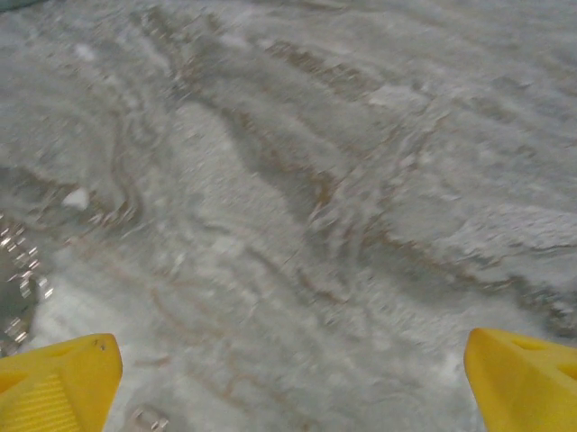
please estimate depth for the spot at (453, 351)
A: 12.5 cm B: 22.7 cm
B: 22.7 cm
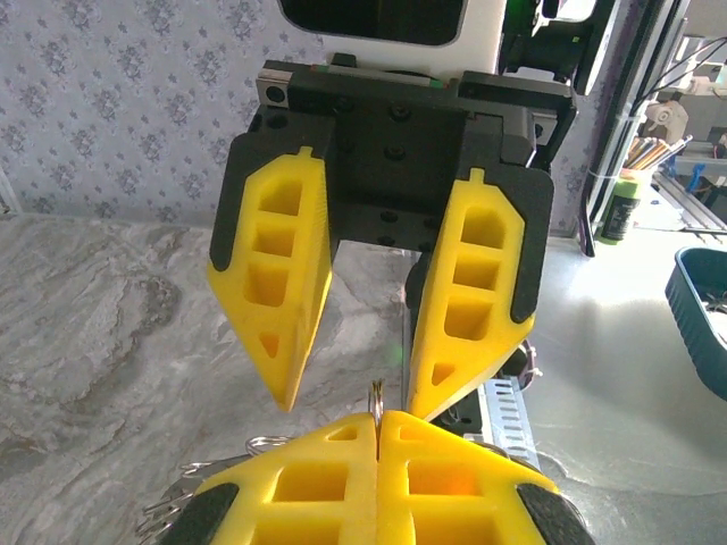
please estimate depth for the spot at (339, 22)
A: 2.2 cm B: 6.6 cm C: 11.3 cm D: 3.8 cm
C: 11.3 cm
